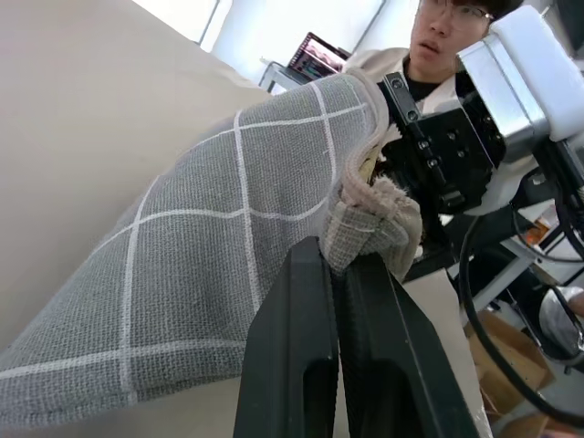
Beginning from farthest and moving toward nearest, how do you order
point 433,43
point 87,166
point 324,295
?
1. point 433,43
2. point 87,166
3. point 324,295

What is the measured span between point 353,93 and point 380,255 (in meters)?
0.090

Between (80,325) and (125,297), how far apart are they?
0.042 feet

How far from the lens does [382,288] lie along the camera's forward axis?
0.226 ft

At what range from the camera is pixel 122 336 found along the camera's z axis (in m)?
0.088

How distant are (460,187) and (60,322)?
0.160 m

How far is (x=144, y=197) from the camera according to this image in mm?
133

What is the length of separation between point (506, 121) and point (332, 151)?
0.219 ft

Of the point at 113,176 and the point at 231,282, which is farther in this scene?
the point at 113,176

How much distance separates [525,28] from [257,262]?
12.2cm

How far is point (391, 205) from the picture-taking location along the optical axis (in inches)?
2.96

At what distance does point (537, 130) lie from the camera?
0.429 ft

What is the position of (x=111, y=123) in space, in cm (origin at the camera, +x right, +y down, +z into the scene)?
(-12.8, -6.8, 25.2)

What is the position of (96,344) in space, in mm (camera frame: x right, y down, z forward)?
(-49, 31, 88)

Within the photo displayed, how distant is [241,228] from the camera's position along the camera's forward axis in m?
0.115

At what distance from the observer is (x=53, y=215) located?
0.492 feet

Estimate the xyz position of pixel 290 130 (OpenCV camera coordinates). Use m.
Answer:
(-0.001, -0.035, 0.141)

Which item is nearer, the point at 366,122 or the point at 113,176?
the point at 366,122

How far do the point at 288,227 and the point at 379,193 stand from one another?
0.049 m

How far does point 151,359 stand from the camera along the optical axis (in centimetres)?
8.6

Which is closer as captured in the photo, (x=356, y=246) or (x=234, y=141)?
(x=356, y=246)

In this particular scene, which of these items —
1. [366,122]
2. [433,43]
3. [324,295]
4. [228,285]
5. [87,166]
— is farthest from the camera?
[433,43]

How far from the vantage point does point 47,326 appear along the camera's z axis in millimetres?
95
